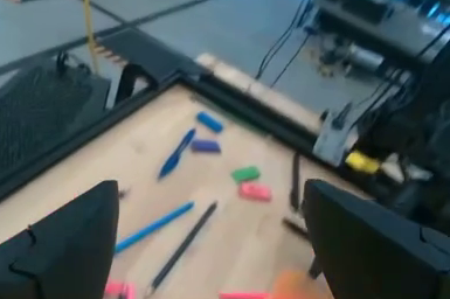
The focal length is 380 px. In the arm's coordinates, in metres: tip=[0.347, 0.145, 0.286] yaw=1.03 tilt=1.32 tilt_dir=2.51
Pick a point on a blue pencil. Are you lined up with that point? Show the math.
Blue pencil: pixel (165, 221)
Spot straight below the gripper: below the image
Error right in the image ≈ 0.060 m
Error up in the image ≈ 0.241 m
Image right, in the arm's axes = (cos(yaw), sin(yaw)) = (cos(1.03), sin(1.03)) = (0.515, 0.857)
Image up, in the arm's axes = (-sin(yaw), cos(yaw)) = (-0.857, 0.515)
Move = error right × image right + error up × image up = 0.060 × (0.515, 0.857) + 0.241 × (-0.857, 0.515) = (-0.176, 0.176) m
New position = tip + move = (0.347, 0.145) + (-0.176, 0.176) = (0.171, 0.321) m
Length of the move = √((-0.176)² + 0.176²) = 0.249 m
Lined up (within 0.02 m)? 0.249 ≥ 0.02, so no
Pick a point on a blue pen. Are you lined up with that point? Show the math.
Blue pen: pixel (172, 160)
Spot straight below the gripper: below the image
Error right in the image ≈ 0.064 m
Error up in the image ≈ 0.351 m
Image right, in the arm's axes = (cos(yaw), sin(yaw)) = (cos(1.03), sin(1.03)) = (0.515, 0.857)
Image up, in the arm's axes = (-sin(yaw), cos(yaw)) = (-0.857, 0.515)
Move = error right × image right + error up × image up = 0.064 × (0.515, 0.857) + 0.351 × (-0.857, 0.515) = (-0.268, 0.236) m
New position = tip + move = (0.347, 0.145) + (-0.268, 0.236) = (0.079, 0.381) m
Length of the move = √((-0.268)² + 0.236²) = 0.357 m
Lined up (within 0.02 m)? 0.357 ≥ 0.02, so no
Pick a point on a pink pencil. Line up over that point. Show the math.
Pink pencil: pixel (127, 286)
Spot straight below the gripper: below the image
Error right in the image ≈ 0.025 m
Error up in the image ≈ 0.149 m
Image right, in the arm's axes = (cos(yaw), sin(yaw)) = (cos(1.03), sin(1.03)) = (0.515, 0.857)
Image up, in the arm's axes = (-sin(yaw), cos(yaw)) = (-0.857, 0.515)
Move = error right × image right + error up × image up = 0.025 × (0.515, 0.857) + 0.149 × (-0.857, 0.515) = (-0.115, 0.098) m
New position = tip + move = (0.347, 0.145) + (-0.115, 0.098) = (0.232, 0.243) m
Length of the move = √((-0.115)² + 0.098²) = 0.151 m
Already lined up (within 0.02 m)? 0.151 ≥ 0.02, so no
